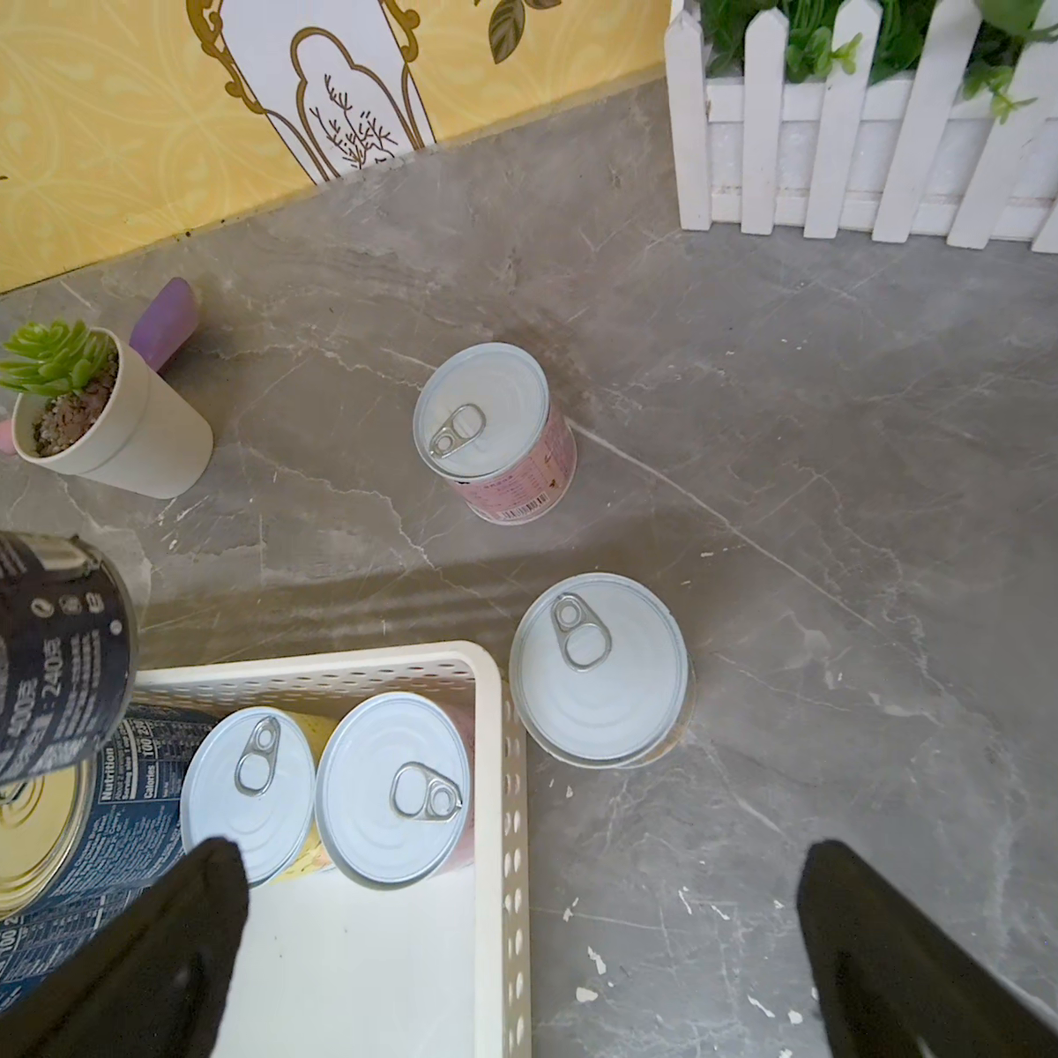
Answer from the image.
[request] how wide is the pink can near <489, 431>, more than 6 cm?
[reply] yes
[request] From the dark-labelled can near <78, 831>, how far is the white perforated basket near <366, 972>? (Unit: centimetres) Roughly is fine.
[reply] Straight line: 15 cm.
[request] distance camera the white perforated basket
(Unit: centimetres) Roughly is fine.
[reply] Roughly 30 cm from the viewpoint.
